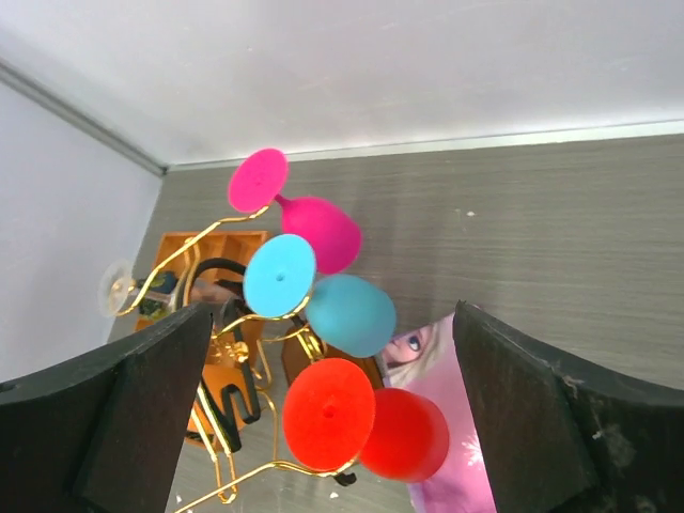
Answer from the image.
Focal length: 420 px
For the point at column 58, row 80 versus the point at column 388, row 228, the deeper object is the point at column 58, row 80.
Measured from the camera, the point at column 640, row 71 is 18.1 inches away.
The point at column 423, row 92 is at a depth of 22.4 inches.
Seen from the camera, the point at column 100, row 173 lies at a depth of 35.4 inches.
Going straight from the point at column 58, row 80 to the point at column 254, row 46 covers 17.3 inches.
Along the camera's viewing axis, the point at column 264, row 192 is 16.5 inches out.
